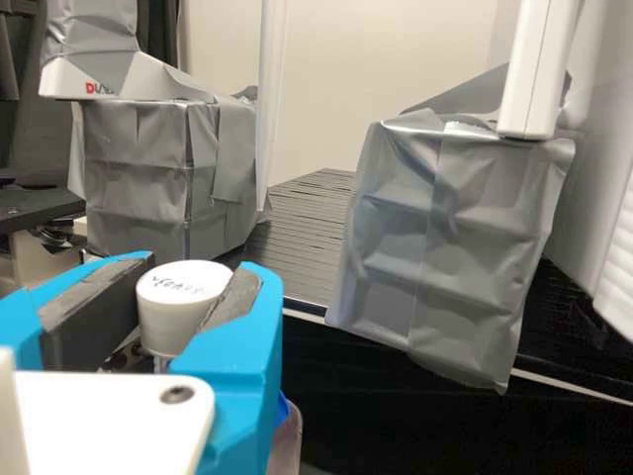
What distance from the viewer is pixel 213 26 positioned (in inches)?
42.42

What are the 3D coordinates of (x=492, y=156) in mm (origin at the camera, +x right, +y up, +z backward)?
(73, 34, -180)

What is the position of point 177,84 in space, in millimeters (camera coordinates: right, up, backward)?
(-105, 117, -330)

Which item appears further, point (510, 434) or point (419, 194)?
point (510, 434)

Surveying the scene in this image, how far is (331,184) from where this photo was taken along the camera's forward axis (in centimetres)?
64.5

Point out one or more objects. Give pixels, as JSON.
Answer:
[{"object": "white cap", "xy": [180, 298]}]

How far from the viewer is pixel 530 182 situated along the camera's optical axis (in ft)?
0.581

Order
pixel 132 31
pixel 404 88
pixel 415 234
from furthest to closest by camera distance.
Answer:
pixel 404 88
pixel 132 31
pixel 415 234

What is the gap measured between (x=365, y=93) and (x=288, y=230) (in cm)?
65.8

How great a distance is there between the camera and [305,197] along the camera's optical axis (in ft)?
1.830

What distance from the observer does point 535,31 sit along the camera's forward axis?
0.164 meters

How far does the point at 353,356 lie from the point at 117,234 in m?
0.282

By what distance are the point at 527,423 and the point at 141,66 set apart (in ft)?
1.489

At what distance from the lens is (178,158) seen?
278mm

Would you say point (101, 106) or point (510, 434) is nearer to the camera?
point (101, 106)

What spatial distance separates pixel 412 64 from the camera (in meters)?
0.926

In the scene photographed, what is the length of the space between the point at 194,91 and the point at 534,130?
0.242 meters

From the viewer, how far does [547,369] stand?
0.228 m
